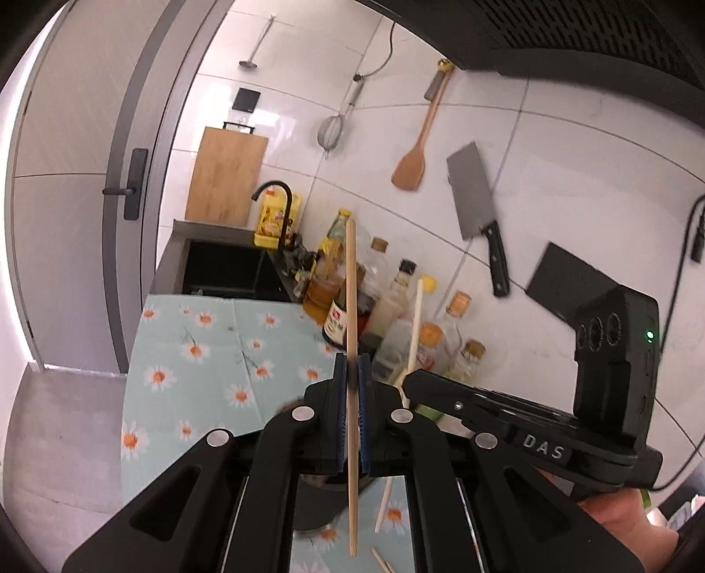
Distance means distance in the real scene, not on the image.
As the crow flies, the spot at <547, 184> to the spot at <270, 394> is 56.8 cm.
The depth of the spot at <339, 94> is 87.4 cm.
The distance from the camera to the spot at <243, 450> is 6.7 cm.
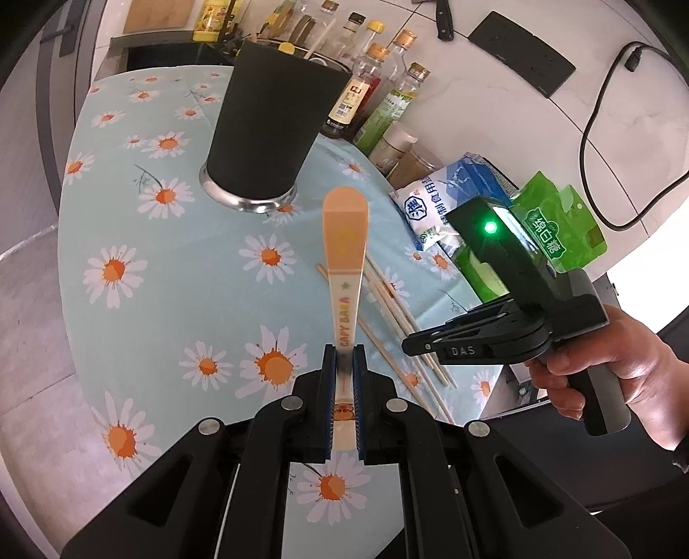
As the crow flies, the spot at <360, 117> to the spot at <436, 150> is 15.4 cm.
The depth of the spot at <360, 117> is 42.3 cm.
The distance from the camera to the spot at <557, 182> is 28.8 cm.
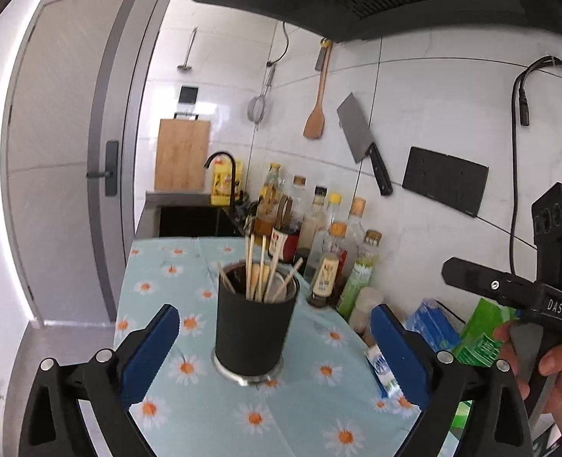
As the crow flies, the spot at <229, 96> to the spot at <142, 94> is 44.1 cm.
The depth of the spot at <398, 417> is 25.6 cm.
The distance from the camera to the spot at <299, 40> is 77.4 cm.
